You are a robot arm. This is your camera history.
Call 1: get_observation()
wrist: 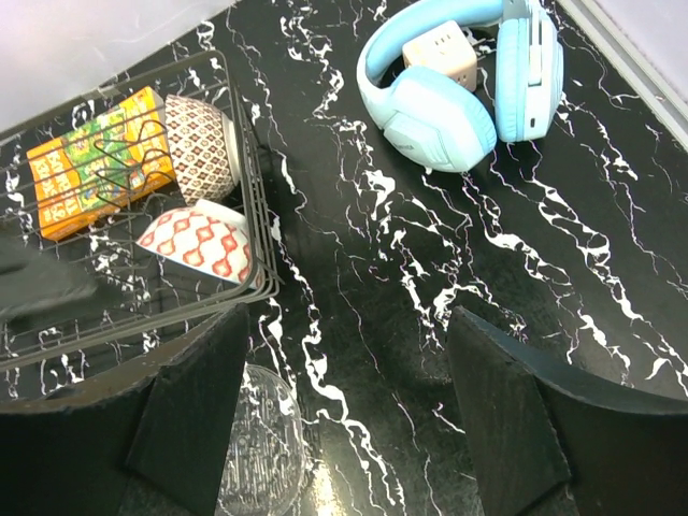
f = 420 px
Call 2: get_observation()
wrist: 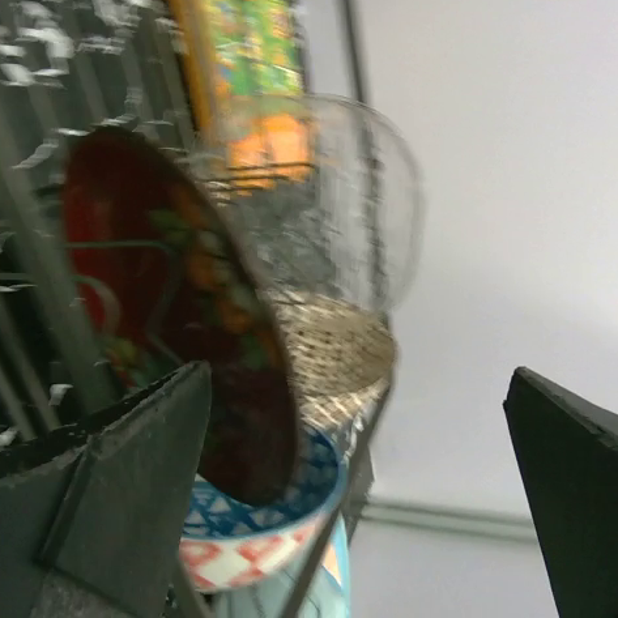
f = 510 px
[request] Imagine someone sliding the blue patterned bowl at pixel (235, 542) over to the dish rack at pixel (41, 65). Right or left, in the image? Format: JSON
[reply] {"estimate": "left"}
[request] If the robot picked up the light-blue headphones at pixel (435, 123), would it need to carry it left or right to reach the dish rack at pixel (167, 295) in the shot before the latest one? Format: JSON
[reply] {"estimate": "left"}
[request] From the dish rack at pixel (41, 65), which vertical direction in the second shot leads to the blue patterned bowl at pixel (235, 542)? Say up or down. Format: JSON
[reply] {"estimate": "down"}
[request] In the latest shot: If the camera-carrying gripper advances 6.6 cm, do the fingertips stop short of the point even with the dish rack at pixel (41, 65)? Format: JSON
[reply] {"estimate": true}
